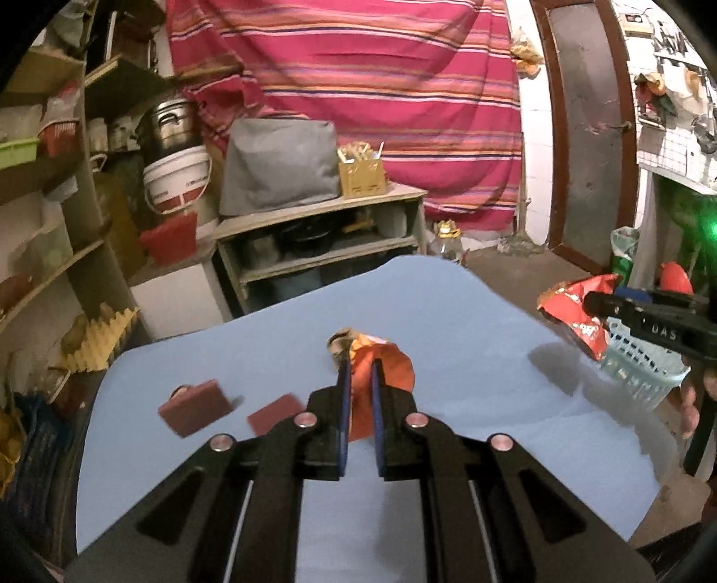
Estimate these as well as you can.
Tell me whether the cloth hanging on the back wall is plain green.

No, it's striped pink and red.

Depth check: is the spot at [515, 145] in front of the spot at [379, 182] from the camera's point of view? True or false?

false

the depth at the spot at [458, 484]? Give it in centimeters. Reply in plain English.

The depth of the spot at [458, 484] is 4.7 cm.

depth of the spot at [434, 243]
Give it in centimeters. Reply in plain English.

Relative to the camera, the spot at [434, 243] sits at a depth of 132.4 cm.

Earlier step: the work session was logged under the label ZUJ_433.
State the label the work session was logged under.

ZUJ_433

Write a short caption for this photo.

Black gripper jaws reach over a blue tabletop holding a few reddish items in a cluttered storage room.

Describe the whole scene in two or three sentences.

A gripper with black jaws is over a blue tabletop with a few reddish items on it, and another black gripper at the right holds a shiny red and silver wrapper. Behind the table are crowded shelves, stacked buckets and a low bench with a grey covered object on top. A striped pink cloth hangs on the back wall, with a brown-framed door to its right.

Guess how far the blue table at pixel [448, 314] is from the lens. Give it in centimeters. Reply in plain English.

From where the picture was taken, the blue table at pixel [448, 314] is about 40.1 cm away.

